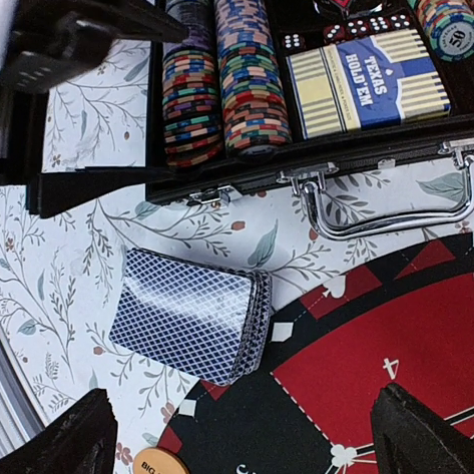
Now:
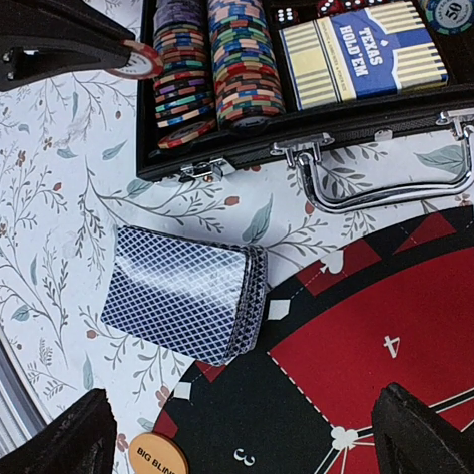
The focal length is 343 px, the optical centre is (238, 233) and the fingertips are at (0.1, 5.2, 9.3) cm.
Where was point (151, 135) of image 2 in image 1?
[160, 159]
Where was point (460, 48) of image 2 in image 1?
[463, 76]
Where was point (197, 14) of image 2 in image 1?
[205, 38]
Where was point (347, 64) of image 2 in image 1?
[352, 93]
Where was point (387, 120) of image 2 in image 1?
[390, 150]
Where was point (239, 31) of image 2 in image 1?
[247, 58]
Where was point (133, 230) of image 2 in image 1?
[142, 253]
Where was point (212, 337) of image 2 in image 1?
[218, 358]
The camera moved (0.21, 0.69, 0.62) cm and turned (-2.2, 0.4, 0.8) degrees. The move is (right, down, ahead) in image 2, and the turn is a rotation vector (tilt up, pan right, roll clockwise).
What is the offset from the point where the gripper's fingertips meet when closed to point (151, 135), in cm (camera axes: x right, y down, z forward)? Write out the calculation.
In image 1: (160, 159)
Lens distortion: too large to triangulate
Estimated depth ≈ 20.7 cm
Right of the camera ≈ -5.6 cm
Down from the camera ≈ -6.2 cm
Offset = (right, down, depth) - fingertips = (-5.6, -6.2, 20.7) - (0.1, 5.2, 9.3) = (-5.7, -11.4, 11.4) cm
If I closed now, would that point be between the fingertips? no
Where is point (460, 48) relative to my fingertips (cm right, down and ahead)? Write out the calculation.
In image 1: (463, 76)
Lens distortion: too large to triangulate
Estimated depth ≈ 16.9 cm
Right of the camera ≈ 14.6 cm
Down from the camera ≈ -12.1 cm
Offset = (right, down, depth) - fingertips = (14.6, -12.1, 16.9) - (0.1, 5.2, 9.3) = (14.5, -17.3, 7.6) cm
If I closed now, would that point be between the fingertips? no
